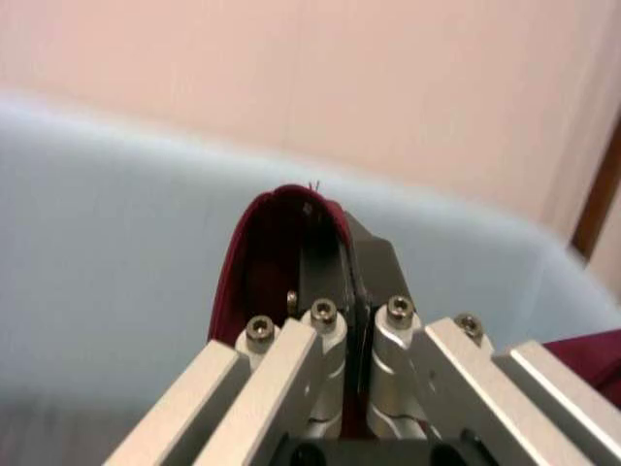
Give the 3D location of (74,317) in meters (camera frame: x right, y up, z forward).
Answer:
(-0.387, -0.102, 0.523)

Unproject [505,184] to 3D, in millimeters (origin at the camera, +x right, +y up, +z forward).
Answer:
(514, 99, 799)

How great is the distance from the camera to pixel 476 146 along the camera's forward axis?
2.484ft

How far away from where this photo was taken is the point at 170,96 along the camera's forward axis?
23.80 inches

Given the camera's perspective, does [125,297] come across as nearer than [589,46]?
Yes

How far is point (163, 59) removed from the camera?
58.7 centimetres

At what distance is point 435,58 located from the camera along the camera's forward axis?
2.252ft

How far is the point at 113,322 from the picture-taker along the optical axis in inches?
20.86

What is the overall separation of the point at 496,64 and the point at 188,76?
0.68 m

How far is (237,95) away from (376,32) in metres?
0.31

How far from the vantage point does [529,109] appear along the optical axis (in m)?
0.76

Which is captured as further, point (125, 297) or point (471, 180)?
point (471, 180)

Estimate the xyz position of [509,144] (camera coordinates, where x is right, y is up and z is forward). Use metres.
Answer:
(0.510, 0.172, 0.774)

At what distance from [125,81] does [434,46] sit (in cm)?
63.1

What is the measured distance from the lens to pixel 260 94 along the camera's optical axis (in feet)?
2.10

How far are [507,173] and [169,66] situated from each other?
810 millimetres

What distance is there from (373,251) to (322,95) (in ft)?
1.93

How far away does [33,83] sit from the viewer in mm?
550

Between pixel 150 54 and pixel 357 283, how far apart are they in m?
0.62

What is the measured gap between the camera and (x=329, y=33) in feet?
2.07
